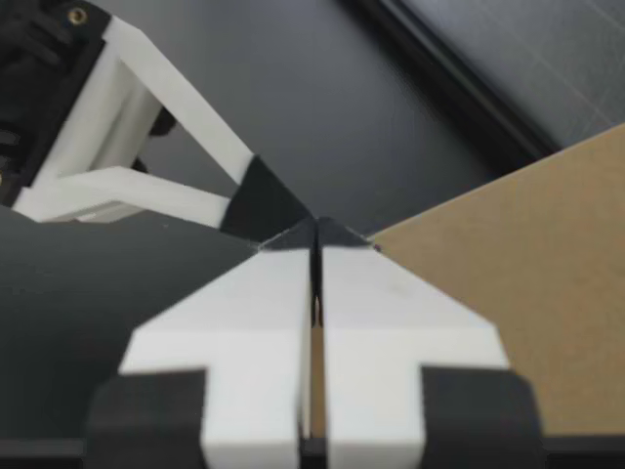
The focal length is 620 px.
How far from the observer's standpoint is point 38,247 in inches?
13.68

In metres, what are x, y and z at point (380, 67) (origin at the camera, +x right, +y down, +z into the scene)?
(0.047, -0.116, 0.410)

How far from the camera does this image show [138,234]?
1.164 ft

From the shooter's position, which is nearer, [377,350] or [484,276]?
[377,350]

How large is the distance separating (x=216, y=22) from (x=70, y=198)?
0.285 metres

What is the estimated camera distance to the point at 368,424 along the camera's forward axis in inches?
2.22

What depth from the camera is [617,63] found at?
328 millimetres

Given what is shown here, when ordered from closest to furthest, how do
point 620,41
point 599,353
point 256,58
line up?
point 599,353 < point 620,41 < point 256,58

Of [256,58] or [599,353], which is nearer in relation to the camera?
[599,353]

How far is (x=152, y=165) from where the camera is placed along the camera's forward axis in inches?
15.27

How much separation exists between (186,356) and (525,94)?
0.325 meters

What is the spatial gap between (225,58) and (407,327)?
1.219ft

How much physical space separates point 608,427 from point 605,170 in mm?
82

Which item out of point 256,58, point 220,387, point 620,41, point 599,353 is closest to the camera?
point 220,387

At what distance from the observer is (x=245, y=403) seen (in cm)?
5.9

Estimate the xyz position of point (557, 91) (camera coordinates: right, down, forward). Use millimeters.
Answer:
(135, -83, 339)

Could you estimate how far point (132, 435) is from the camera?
0.056 meters

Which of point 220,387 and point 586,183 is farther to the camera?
point 586,183

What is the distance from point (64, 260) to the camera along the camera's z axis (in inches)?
13.50

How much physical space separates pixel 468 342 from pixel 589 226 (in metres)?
0.148

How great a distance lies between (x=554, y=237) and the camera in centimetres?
19.4

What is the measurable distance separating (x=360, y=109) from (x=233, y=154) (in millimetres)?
210

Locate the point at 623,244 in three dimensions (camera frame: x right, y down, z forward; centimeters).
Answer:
(9.7, 0.0, 19.1)
